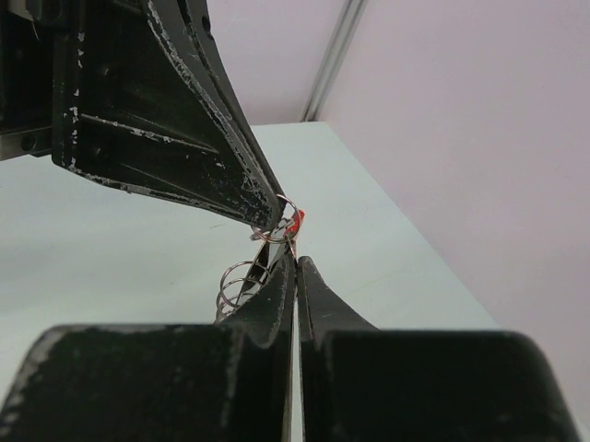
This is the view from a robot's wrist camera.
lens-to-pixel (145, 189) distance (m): 0.139
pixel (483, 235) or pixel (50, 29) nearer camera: pixel (50, 29)
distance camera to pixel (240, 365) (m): 0.038
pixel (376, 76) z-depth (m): 0.730
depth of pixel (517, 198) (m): 0.557
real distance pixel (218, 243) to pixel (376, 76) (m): 0.468
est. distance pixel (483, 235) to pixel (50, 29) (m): 0.643
